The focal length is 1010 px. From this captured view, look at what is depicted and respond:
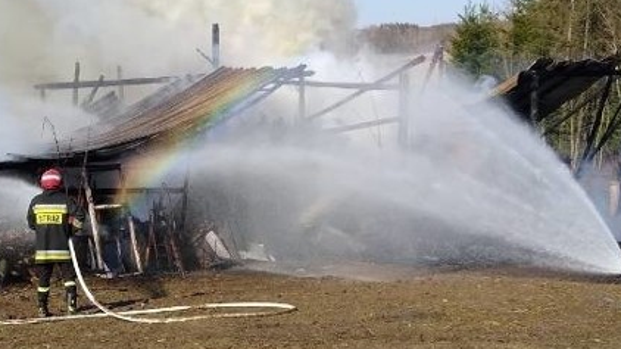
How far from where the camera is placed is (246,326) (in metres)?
10.4

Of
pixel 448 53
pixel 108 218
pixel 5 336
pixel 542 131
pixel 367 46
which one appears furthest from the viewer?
pixel 448 53

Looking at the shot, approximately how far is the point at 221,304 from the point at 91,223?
3726 mm

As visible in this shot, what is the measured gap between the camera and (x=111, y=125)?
753 inches

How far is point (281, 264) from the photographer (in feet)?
53.3

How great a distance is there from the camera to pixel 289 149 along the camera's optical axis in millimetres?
18237

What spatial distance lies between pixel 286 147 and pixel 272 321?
313 inches

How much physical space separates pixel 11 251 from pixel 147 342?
551 cm

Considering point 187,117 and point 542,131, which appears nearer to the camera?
point 187,117

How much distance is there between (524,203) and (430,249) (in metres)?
2.69

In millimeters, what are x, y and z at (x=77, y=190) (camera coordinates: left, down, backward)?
(3532, 249, -15017)

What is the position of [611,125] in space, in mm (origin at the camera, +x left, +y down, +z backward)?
(-6022, -987, -21005)

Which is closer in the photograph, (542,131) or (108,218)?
(108,218)

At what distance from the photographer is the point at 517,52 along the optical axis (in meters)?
45.0

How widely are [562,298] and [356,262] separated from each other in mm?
4816

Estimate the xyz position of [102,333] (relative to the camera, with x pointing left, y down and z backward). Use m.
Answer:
(2.13, 1.63, -10.18)

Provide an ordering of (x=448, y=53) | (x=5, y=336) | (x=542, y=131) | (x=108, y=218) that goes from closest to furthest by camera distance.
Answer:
(x=5, y=336), (x=108, y=218), (x=542, y=131), (x=448, y=53)

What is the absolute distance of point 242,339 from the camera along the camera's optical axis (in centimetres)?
960

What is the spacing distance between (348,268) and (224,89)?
150 inches

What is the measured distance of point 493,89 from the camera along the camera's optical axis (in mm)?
19483

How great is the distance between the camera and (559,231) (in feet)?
59.1

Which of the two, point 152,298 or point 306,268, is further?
point 306,268

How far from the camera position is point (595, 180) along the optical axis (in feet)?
105
